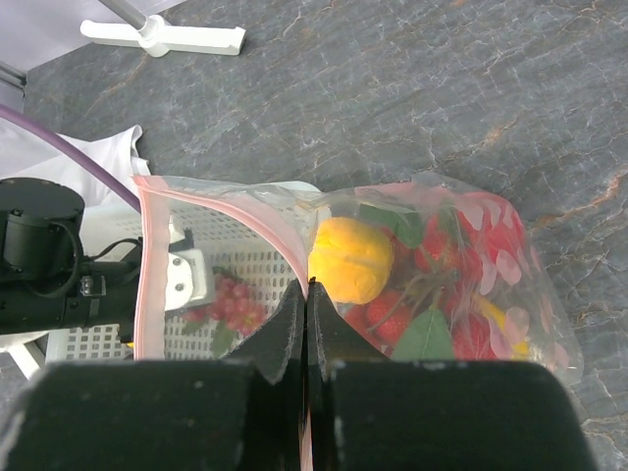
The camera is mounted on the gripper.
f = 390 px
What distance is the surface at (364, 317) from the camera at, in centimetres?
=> 26.5 centimetres
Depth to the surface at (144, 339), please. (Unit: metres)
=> 0.196 metres
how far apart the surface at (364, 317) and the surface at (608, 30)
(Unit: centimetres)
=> 36.5 centimetres
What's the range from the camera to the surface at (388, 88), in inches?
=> 17.5 inches
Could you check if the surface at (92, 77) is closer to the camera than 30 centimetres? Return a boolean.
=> false
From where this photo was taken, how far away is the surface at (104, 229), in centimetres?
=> 47.4 centimetres
